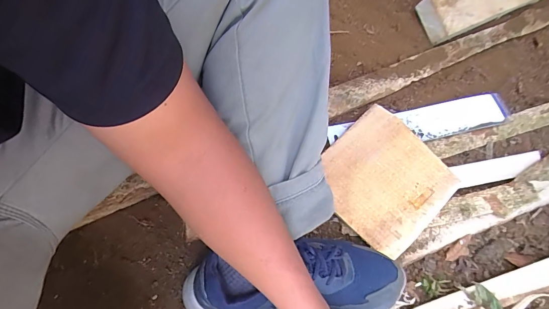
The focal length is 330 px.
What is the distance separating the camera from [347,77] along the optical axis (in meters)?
0.621

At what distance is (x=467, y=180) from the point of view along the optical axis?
55.2 cm

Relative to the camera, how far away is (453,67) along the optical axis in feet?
2.043

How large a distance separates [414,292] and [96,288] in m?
0.465

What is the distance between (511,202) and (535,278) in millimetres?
108

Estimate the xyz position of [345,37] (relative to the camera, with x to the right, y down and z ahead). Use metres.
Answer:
(0.136, -0.223, 0.632)

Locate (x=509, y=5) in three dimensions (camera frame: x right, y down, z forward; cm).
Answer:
(43.9, -27.8, 62.0)

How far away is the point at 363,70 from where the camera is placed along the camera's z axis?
62.3cm

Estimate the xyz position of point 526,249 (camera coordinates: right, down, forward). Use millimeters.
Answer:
(389, 147, 513)

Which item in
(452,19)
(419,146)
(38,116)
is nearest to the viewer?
(38,116)

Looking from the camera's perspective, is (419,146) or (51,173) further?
(419,146)

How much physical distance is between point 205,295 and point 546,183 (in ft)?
1.741

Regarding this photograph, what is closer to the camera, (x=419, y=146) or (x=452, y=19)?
(x=419, y=146)

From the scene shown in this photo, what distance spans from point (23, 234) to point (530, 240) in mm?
674

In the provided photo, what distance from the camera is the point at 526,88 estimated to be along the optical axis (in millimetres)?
632

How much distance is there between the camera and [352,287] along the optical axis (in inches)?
16.70

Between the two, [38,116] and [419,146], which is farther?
[419,146]

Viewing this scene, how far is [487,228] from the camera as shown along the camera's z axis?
526 millimetres

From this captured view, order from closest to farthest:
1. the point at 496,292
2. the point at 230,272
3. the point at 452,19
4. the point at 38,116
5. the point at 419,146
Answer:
the point at 38,116 → the point at 230,272 → the point at 496,292 → the point at 419,146 → the point at 452,19

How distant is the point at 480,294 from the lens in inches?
18.14

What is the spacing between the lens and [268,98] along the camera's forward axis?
335mm

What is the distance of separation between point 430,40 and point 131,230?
626 mm

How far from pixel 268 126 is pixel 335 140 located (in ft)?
0.780
